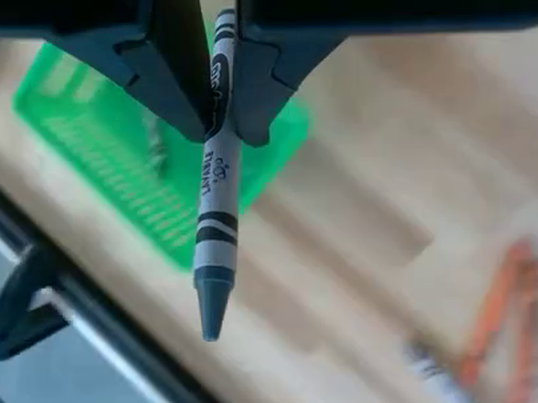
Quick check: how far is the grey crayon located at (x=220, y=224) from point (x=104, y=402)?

About 1576 millimetres.

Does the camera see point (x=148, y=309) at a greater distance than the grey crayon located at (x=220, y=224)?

Yes.

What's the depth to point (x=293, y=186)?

About 278 millimetres.

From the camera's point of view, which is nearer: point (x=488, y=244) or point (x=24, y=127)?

Point (x=488, y=244).

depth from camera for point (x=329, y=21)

About 34 millimetres.

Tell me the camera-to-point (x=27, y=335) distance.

About 327 millimetres.

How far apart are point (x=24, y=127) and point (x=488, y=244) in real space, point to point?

About 332 millimetres.

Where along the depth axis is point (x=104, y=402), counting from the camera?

About 1413 millimetres.

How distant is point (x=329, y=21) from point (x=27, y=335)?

About 369 millimetres.

